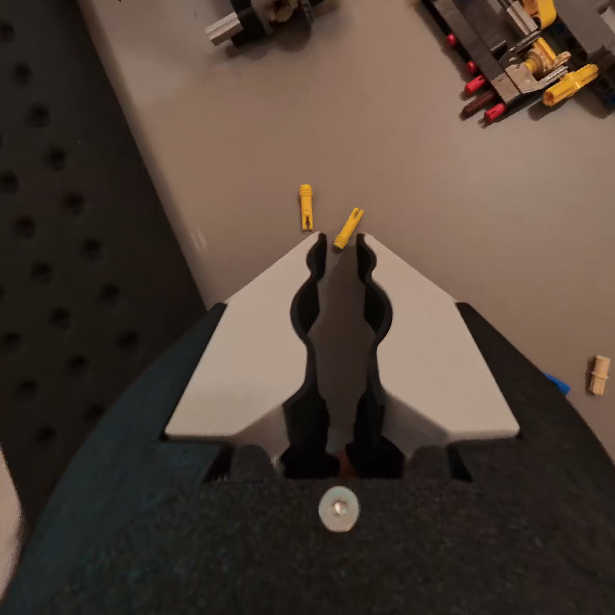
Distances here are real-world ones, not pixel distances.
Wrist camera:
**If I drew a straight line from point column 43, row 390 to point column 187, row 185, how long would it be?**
4.2 inches

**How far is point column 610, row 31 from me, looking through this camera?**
4.9 inches

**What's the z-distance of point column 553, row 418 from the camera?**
2.5 inches

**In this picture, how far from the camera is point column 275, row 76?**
6.3 inches

